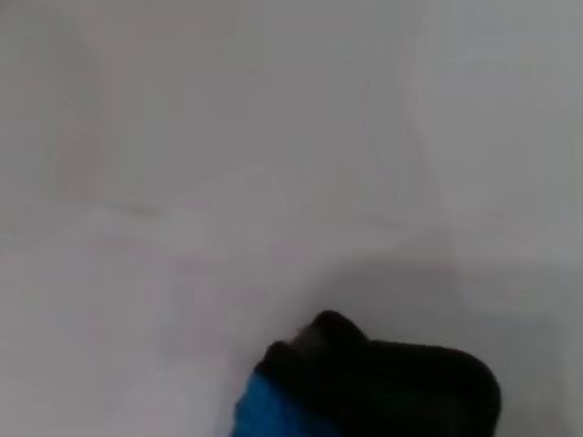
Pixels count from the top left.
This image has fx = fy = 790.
viewer distance to the surface at (319, 16): 23.2 cm.
viewer distance to the surface at (236, 358): 20.8 cm.
viewer distance to the surface at (527, 302): 23.5 cm.
